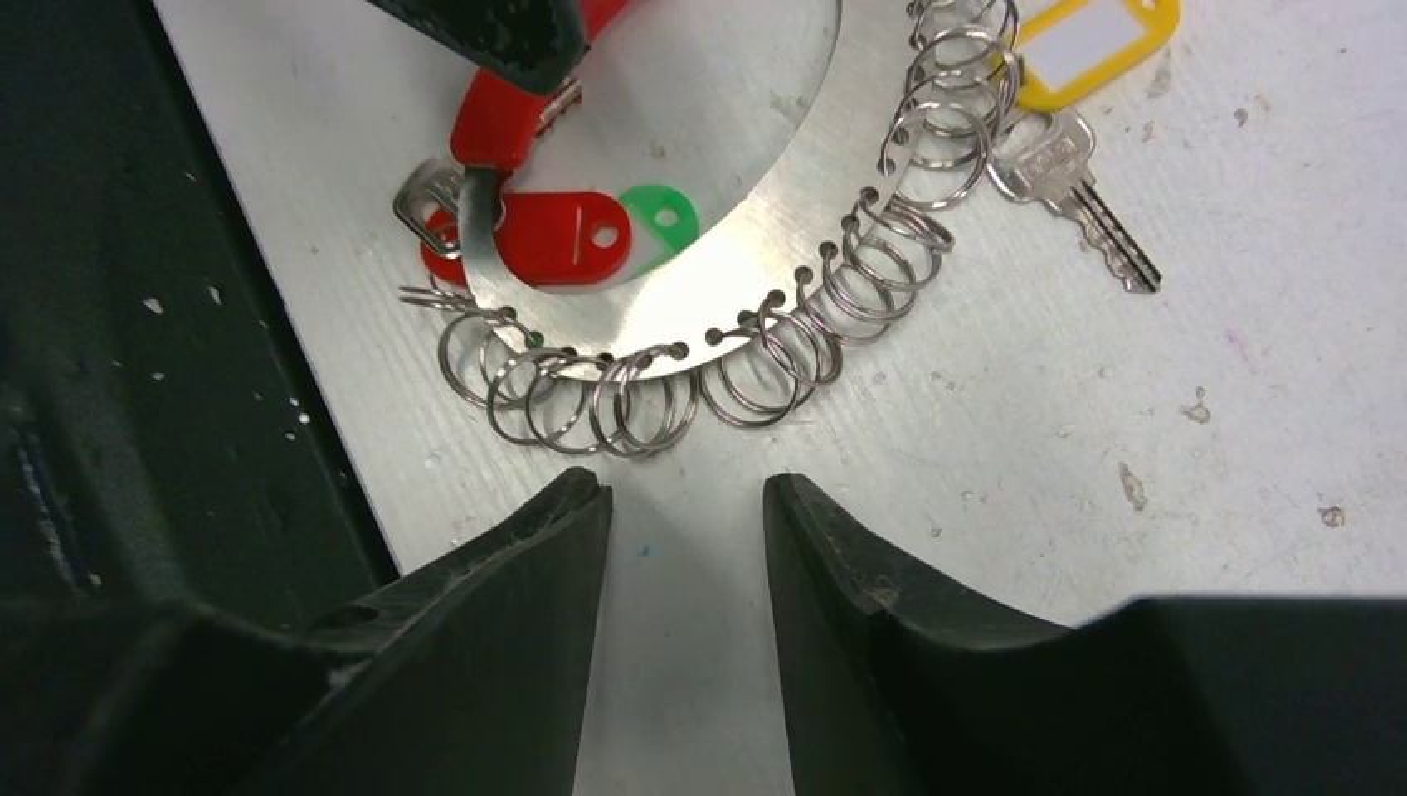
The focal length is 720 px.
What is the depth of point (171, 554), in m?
0.161
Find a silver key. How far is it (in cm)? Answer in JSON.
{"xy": [1042, 174], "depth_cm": 16.7}
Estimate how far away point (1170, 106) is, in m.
0.168
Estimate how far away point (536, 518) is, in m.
0.111
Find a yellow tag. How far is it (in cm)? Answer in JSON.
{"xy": [1092, 37], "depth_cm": 17.0}
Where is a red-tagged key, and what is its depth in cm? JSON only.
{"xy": [564, 231], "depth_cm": 16.3}
